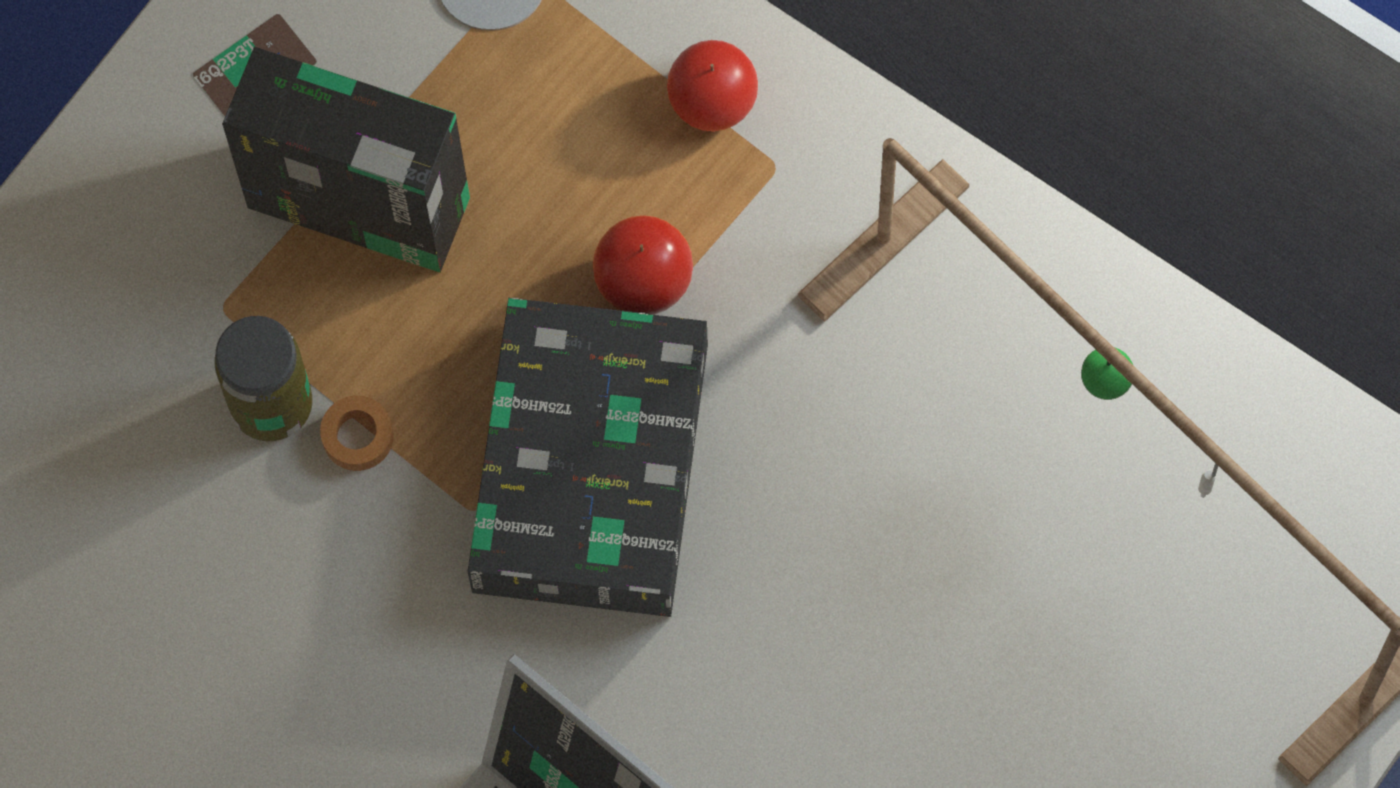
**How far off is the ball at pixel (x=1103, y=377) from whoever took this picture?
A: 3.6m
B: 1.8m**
A: 3.6m

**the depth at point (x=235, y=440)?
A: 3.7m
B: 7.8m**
A: 3.7m

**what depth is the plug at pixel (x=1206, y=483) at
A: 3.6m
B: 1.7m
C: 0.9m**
A: 3.6m

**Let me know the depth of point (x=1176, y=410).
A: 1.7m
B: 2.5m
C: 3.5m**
C: 3.5m

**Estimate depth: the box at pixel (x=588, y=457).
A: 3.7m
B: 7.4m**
A: 3.7m

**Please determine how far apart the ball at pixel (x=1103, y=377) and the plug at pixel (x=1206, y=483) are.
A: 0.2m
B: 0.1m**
B: 0.1m

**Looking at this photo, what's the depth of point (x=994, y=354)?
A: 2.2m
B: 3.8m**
B: 3.8m

